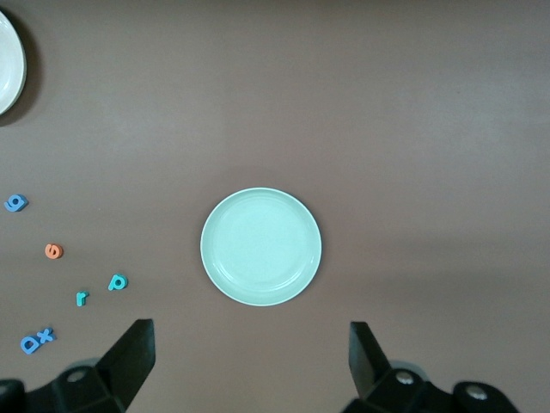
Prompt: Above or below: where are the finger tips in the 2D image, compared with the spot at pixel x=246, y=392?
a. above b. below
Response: a.

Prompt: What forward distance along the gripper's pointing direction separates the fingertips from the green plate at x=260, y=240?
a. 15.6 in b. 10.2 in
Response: a.

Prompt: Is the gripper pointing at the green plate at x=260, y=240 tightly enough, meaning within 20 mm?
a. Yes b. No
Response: b.

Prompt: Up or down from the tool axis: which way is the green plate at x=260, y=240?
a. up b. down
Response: b.

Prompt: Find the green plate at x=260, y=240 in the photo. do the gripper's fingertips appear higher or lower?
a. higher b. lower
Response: b.

